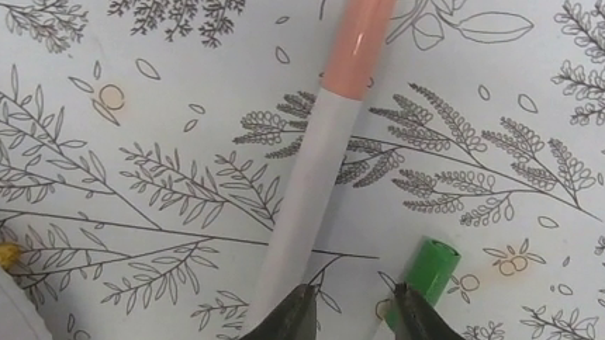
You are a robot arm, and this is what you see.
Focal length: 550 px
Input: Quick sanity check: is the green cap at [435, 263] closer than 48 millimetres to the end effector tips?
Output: yes
